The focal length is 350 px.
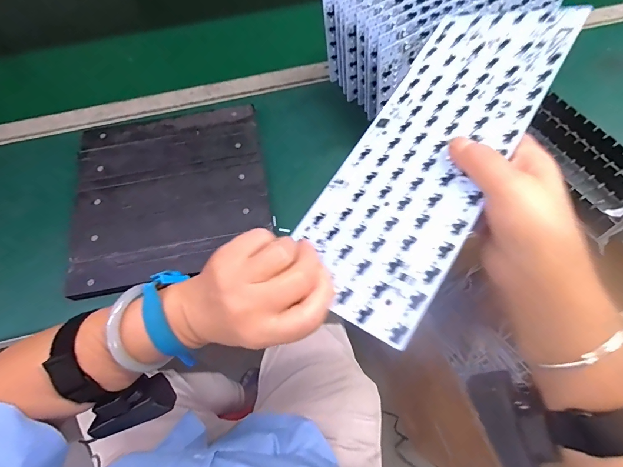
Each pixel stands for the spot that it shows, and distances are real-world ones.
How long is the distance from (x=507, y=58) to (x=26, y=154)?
628mm

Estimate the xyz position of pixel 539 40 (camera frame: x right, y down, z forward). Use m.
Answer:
(0.185, -0.157, 0.284)

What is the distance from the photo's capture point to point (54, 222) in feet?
1.522

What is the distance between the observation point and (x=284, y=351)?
614mm

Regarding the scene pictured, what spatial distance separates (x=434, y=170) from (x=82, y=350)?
0.994 feet

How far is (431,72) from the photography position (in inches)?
12.56

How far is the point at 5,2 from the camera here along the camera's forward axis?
2.558 ft

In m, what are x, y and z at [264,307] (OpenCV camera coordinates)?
(-0.030, 0.048, 0.225)

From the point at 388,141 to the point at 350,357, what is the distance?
1.375 feet

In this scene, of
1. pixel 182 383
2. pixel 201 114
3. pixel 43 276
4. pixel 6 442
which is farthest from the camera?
pixel 182 383

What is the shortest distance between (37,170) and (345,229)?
48.6 centimetres

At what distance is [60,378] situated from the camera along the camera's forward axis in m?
0.267

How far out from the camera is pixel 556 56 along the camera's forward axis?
268mm

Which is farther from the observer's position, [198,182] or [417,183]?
[198,182]

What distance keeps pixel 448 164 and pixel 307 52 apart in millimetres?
598

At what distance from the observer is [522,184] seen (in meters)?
0.211

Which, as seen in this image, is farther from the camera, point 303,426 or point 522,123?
point 303,426

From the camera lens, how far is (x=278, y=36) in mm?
704

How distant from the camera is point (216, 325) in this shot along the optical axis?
251mm

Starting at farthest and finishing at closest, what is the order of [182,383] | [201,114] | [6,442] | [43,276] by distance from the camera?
[182,383] > [201,114] > [43,276] > [6,442]

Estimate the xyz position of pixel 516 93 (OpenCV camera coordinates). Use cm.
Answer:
(15.6, -10.7, 26.7)

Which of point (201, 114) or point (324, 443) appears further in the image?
point (201, 114)

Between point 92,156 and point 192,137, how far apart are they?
0.141 meters
